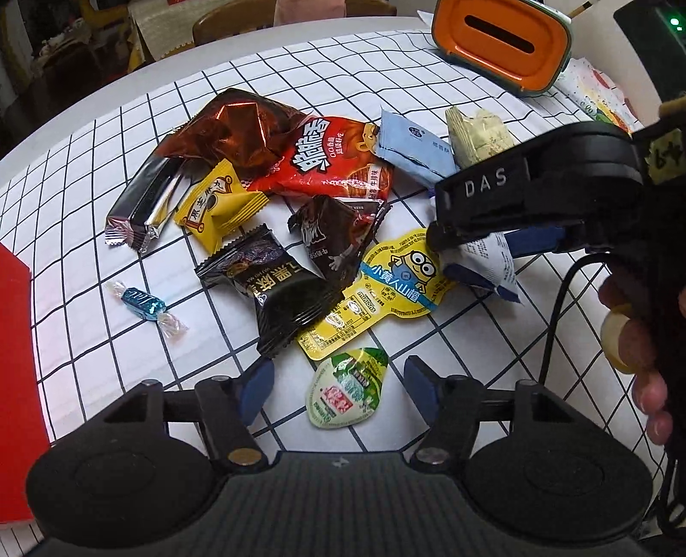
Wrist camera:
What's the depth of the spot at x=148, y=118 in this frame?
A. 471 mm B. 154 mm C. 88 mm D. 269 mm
D
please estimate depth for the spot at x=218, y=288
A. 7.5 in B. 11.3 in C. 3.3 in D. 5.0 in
A
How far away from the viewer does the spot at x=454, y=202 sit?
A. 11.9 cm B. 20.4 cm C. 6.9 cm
A
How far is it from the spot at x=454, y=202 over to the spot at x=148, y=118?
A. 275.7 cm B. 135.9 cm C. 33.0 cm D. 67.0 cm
C
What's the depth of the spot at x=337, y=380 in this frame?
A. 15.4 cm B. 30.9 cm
A
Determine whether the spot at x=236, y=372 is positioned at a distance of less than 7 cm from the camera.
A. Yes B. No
B
